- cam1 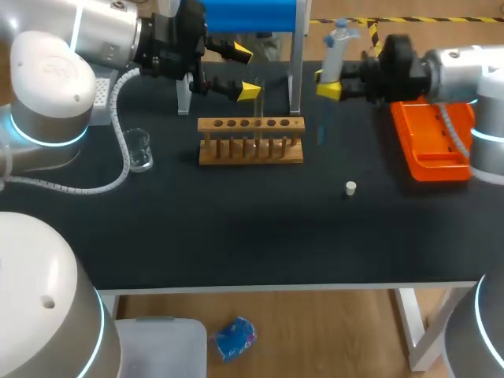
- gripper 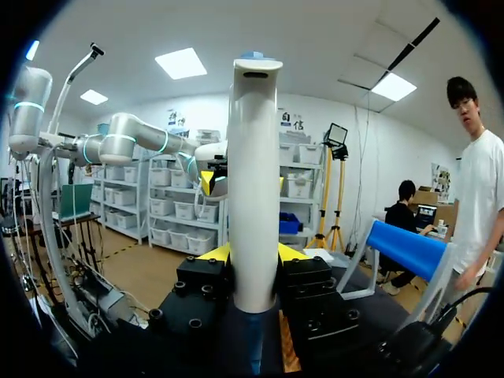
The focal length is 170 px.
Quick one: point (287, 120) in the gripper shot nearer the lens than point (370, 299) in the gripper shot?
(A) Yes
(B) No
(B) No

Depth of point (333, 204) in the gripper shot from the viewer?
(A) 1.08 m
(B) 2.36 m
(B) 2.36 m

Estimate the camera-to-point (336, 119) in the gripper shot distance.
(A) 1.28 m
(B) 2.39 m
(B) 2.39 m

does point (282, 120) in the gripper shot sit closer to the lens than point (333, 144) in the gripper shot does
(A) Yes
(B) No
(B) No

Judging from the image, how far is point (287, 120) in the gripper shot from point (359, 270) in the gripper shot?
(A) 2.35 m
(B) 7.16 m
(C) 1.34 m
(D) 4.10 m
(A) 2.35 m

